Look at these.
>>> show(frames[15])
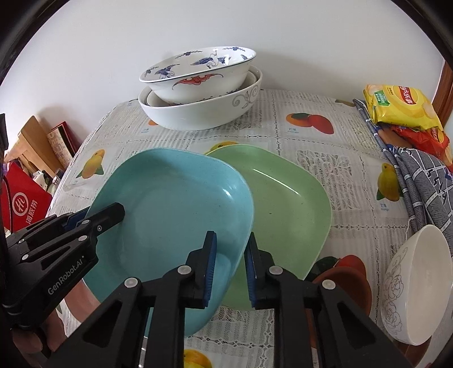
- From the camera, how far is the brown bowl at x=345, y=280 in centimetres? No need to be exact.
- Its depth is about 11 centimetres.
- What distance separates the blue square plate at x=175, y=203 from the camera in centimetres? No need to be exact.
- Estimated at 15 centimetres.
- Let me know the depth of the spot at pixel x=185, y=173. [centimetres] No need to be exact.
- Roughly 15 centimetres.
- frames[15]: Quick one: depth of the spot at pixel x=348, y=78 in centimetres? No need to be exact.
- Estimated at 26 centimetres.
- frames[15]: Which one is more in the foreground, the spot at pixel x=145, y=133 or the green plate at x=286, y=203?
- The green plate at x=286, y=203 is the nearer one.
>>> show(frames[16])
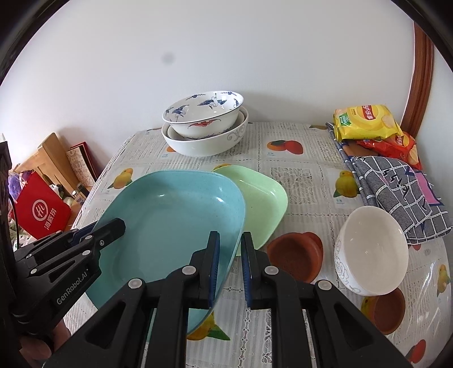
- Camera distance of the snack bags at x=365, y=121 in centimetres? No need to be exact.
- About 29 centimetres from the camera.
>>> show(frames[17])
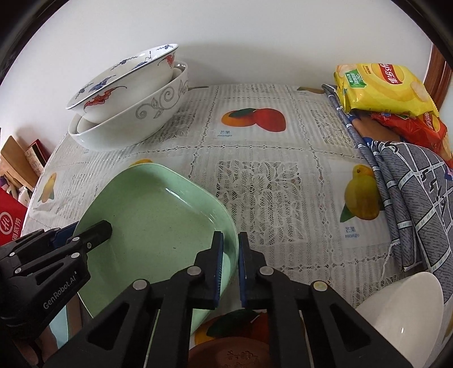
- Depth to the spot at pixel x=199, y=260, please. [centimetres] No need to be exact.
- 9 centimetres from the camera.
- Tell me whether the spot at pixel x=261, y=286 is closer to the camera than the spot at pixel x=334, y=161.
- Yep.
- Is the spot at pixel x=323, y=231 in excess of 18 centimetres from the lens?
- Nope.
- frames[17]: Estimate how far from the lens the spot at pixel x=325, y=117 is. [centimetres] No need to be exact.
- I'd estimate 21 centimetres.
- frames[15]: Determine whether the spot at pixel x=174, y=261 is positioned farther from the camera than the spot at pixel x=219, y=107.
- Nope.
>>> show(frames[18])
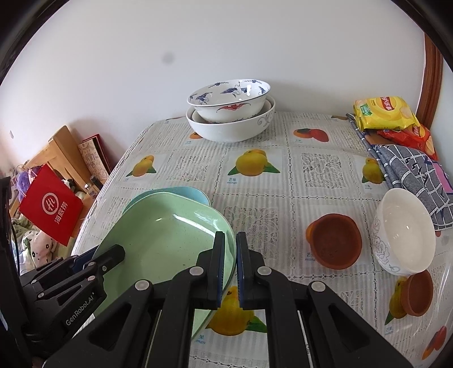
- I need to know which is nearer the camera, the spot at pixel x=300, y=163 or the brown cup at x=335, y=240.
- The brown cup at x=335, y=240, it seems.
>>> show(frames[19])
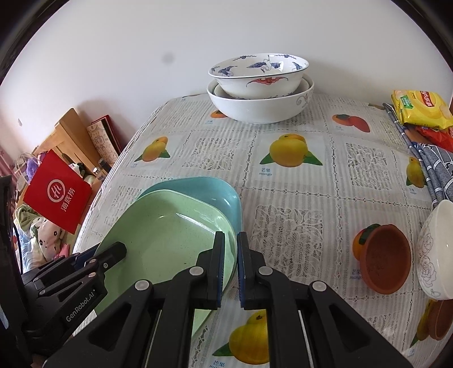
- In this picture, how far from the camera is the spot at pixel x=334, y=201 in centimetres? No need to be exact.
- About 18 centimetres from the camera.
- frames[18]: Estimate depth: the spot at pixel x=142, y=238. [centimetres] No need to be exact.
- Depth: 16 centimetres.
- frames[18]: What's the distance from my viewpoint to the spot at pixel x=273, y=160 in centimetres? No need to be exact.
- About 30 centimetres from the camera.
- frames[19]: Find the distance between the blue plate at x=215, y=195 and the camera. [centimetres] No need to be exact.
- It's 19 centimetres away.
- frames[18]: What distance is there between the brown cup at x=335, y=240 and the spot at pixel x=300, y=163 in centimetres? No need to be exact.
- Close to 15 centimetres.
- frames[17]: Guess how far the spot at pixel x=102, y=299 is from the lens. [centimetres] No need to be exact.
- Its depth is about 11 centimetres.
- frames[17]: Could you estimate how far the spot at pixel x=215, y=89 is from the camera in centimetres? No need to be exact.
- It's 27 centimetres away.
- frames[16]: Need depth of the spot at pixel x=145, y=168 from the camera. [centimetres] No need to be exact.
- Depth: 37 centimetres.
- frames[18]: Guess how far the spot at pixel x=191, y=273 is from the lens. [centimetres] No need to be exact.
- Approximately 7 centimetres.
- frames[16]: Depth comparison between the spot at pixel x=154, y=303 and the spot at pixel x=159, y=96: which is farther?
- It would be the spot at pixel x=159, y=96.
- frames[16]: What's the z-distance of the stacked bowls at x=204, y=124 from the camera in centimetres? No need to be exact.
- Approximately 30 centimetres.
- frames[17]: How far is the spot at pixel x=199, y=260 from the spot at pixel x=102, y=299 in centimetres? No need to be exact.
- approx 12 centimetres
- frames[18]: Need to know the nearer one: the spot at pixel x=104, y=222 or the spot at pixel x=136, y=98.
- Closer: the spot at pixel x=104, y=222
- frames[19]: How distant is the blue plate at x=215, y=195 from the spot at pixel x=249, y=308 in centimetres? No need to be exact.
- About 13 centimetres.
